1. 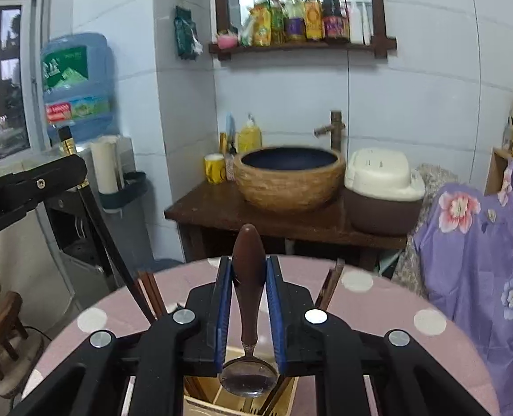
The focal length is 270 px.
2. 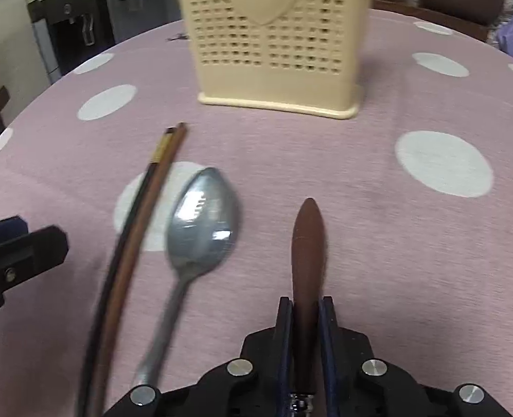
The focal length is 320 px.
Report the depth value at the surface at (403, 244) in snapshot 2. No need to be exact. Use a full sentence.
Seen from the camera, the surface at (403, 244) in snapshot 2 lies at a depth of 0.14 m.
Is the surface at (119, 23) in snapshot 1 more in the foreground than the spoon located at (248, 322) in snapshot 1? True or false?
False.
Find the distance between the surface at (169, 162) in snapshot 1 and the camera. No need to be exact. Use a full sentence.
Looking through the camera, the surface at (169, 162) in snapshot 1 is about 0.94 m away.
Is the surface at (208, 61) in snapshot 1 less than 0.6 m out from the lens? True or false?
False.
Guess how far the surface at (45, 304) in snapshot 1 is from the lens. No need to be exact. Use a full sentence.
The depth at the surface at (45, 304) in snapshot 1 is 0.88 m.
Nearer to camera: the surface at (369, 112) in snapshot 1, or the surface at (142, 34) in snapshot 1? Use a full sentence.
From the camera's viewpoint, the closer of the surface at (369, 112) in snapshot 1 and the surface at (142, 34) in snapshot 1 is the surface at (142, 34) in snapshot 1.
